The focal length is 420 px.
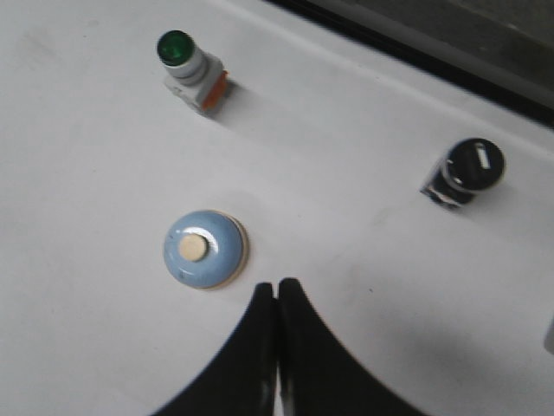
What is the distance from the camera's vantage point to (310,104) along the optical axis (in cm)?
33.6

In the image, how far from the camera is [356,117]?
33.0 cm

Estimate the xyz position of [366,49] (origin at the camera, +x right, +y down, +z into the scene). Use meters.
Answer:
(0.068, -0.118, 0.338)

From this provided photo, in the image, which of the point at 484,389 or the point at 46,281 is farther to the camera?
the point at 46,281

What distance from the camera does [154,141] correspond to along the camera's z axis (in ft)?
1.12

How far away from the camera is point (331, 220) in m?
0.32

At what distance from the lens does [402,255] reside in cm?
31.1

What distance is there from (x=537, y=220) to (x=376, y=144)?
126mm

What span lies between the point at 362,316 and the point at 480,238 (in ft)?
0.34

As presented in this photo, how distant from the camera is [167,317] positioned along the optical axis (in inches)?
12.53

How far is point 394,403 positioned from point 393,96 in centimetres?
29.6

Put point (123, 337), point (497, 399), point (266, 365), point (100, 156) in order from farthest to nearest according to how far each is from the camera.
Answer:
point (100, 156) > point (123, 337) > point (497, 399) > point (266, 365)

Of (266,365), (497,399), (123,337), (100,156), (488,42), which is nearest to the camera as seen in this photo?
(266,365)

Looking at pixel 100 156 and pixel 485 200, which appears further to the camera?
pixel 100 156

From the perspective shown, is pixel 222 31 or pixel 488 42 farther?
pixel 222 31

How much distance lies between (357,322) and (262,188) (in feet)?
0.40

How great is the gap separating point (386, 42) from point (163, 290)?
259 mm

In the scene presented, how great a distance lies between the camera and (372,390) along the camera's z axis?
0.07 m

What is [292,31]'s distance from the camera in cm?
34.7

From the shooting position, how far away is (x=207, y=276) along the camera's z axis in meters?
0.29

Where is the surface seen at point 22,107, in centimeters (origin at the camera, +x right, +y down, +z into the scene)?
(-21.5, -7.6, 35.6)

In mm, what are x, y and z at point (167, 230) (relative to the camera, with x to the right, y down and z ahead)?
(-87, 24, 328)

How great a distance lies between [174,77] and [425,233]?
21.0cm
